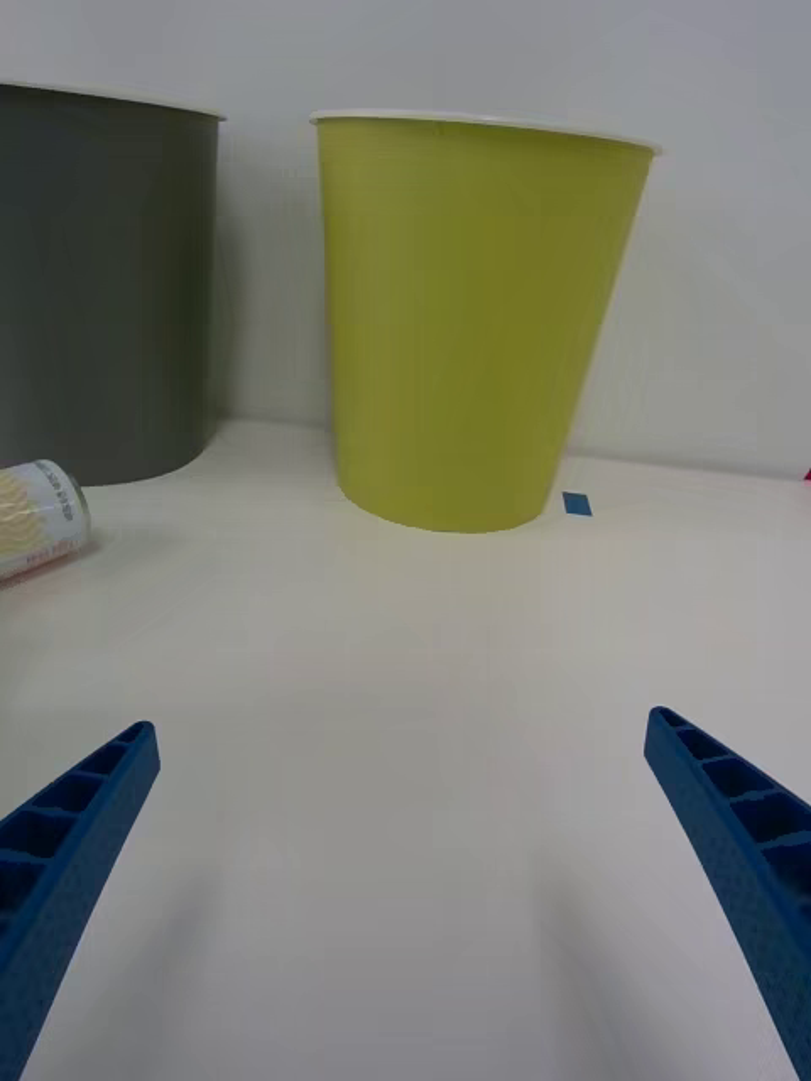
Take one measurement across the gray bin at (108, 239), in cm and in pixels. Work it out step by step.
True size ≈ 22.6 cm
Opposite edges: (97, 484), (109, 99)
Apparent size = √((109 − 97)² + (484 − 99)²) = 385 px
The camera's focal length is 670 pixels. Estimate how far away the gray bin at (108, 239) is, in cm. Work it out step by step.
Depth = focal length × true size ÷ apparent size = 670 × 22.6 ÷ 385 = 39.3 cm
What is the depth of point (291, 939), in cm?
19.7
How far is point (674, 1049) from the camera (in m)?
0.180
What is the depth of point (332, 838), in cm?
22.8
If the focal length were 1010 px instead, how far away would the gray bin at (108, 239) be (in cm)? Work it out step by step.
Depth = focal length × true size ÷ apparent size = 1010 × 22.6 ÷ 385 = 59.3 cm
